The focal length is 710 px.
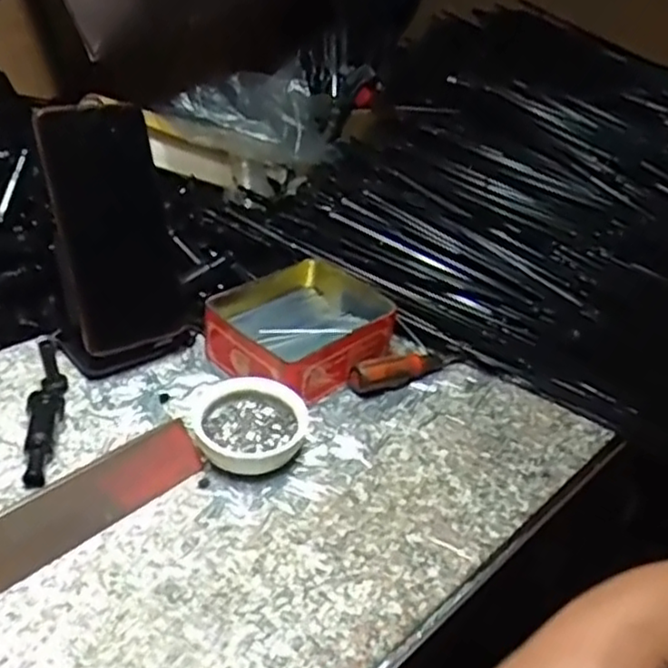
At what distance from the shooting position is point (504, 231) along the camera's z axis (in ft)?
2.059

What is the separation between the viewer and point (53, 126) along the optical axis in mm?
462

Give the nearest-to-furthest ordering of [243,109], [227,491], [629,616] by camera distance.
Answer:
[629,616] < [227,491] < [243,109]

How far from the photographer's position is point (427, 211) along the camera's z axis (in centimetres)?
64.4

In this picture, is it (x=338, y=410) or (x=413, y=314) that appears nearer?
(x=338, y=410)

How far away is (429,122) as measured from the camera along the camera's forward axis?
0.705 metres

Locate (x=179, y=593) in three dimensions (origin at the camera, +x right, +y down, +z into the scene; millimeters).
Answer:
(-83, 139, 377)

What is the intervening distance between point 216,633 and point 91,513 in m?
0.104

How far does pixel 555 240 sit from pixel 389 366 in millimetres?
205

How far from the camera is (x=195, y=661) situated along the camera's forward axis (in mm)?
347

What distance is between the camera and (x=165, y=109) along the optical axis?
2.445 ft

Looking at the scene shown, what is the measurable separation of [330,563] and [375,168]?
39.7 centimetres

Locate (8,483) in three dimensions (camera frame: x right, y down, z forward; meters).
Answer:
(-0.198, 0.091, 0.430)

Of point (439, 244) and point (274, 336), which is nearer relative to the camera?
point (274, 336)

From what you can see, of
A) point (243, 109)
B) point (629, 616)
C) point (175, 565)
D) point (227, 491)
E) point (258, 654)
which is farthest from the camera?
point (243, 109)

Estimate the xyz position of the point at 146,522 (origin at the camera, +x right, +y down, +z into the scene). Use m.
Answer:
(-0.110, 0.110, 0.414)

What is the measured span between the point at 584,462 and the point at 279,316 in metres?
0.256

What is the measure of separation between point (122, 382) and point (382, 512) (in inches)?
8.43

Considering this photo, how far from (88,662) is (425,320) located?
34.3 centimetres

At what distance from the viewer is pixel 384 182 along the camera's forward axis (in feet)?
2.186

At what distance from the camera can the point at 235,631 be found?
0.363m

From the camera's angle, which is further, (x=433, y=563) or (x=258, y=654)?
(x=433, y=563)

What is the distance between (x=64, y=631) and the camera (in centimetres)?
35.4
